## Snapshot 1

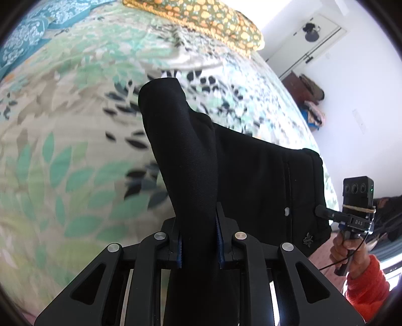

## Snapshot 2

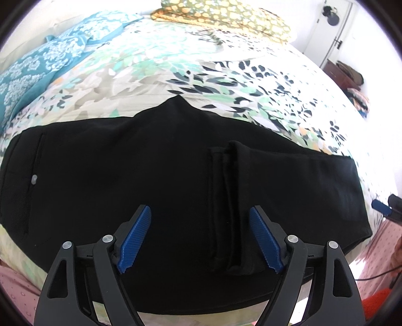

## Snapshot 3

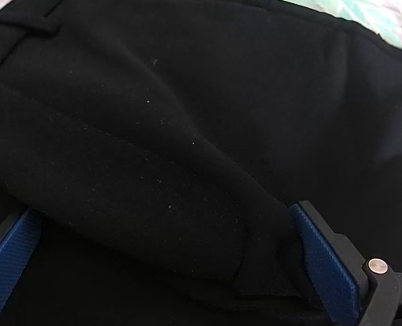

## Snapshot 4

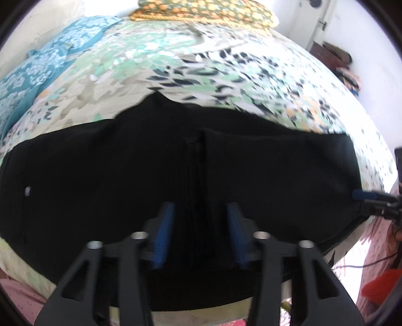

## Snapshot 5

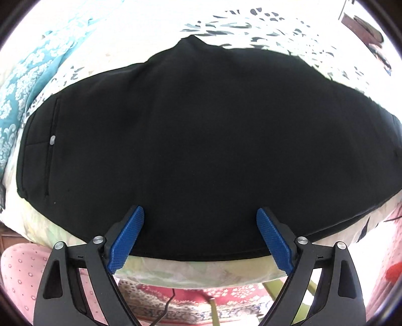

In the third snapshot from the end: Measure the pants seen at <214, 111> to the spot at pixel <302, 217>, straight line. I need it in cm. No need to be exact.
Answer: Around 6 cm, point to point.
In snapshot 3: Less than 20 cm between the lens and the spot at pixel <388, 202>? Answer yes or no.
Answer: Yes.
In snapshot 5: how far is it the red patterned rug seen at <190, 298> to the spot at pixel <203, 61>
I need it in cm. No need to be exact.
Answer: Close to 72 cm.
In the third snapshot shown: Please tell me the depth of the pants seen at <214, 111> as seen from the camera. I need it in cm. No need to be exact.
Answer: The pants seen at <214, 111> sits about 13 cm away.
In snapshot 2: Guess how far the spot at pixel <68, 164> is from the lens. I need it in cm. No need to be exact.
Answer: It's about 12 cm away.
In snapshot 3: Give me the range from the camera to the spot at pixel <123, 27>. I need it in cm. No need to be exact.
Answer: About 15 cm from the camera.
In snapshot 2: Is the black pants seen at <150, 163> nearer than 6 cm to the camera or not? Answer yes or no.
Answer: No.
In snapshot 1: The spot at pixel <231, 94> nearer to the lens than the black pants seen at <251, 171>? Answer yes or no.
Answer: No.
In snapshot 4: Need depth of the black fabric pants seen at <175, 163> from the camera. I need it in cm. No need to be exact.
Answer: It's 14 cm away.
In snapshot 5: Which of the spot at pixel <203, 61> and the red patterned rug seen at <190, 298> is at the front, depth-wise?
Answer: The spot at pixel <203, 61>.
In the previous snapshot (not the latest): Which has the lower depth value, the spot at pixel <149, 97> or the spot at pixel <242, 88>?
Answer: Closer: the spot at pixel <149, 97>
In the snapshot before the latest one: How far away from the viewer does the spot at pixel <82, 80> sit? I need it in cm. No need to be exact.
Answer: 27 cm, roughly.
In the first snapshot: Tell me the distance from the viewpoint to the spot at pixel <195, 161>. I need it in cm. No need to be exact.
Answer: Looks like 11 cm.
